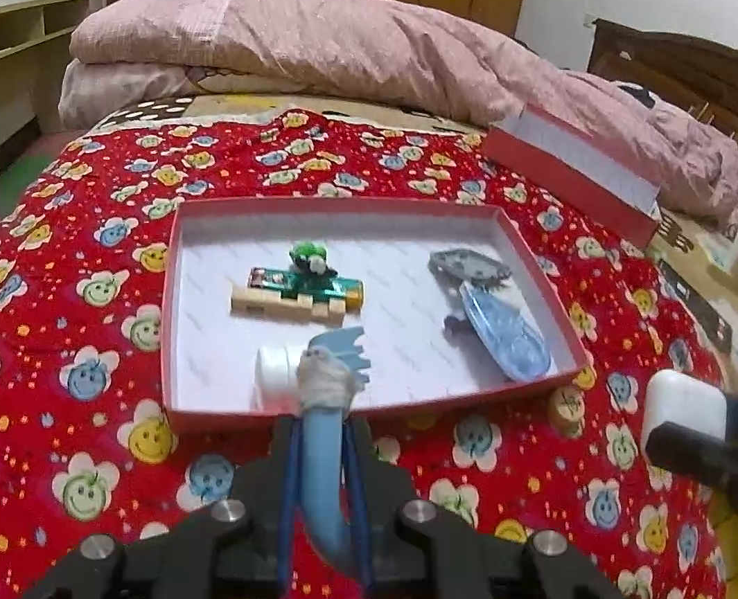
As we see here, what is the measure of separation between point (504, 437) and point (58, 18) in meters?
2.157

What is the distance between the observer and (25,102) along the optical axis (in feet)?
4.396

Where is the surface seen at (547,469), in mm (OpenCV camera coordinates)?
(122, 110, 250)

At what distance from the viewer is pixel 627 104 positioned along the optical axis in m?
0.795

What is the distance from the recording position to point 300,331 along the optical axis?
0.896 feet

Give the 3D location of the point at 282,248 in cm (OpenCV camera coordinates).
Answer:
(-6.6, -4.0, 32.1)

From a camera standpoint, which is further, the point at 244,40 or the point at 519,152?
the point at 244,40

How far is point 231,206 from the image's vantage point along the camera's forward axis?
30.6cm

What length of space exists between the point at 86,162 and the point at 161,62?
375 mm

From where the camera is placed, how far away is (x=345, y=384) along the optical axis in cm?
10.9

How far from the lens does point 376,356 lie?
10.82 inches

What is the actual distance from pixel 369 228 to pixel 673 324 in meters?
0.342

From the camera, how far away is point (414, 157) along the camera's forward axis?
54.5 centimetres

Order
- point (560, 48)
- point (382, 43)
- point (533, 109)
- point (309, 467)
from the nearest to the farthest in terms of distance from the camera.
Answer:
1. point (309, 467)
2. point (533, 109)
3. point (382, 43)
4. point (560, 48)

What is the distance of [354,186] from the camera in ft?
1.391

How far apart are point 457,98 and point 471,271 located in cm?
60.5

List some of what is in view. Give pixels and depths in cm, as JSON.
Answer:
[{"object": "red tray", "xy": [170, 304], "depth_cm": 23.9}, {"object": "red quilt", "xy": [55, 331], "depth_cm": 22.6}, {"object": "green toy", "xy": [308, 259], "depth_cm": 27.8}, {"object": "wooden disc", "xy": [566, 406], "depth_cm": 27.4}]
